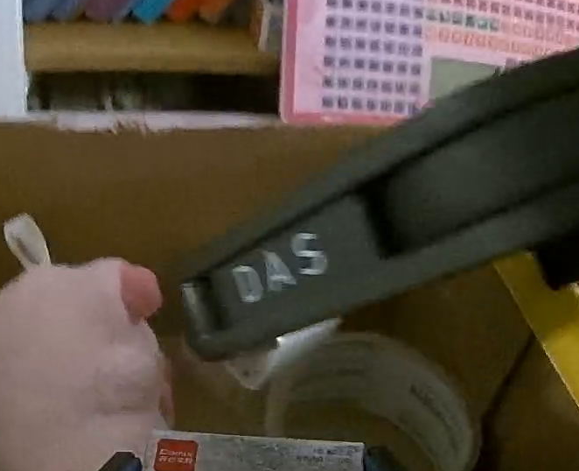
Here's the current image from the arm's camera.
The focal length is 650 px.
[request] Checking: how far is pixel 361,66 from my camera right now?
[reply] 49.9 cm.
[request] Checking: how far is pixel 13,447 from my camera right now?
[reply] 19.0 cm.
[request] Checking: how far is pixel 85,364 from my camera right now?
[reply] 20.4 cm.
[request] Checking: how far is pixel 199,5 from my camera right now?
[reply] 53.5 cm.
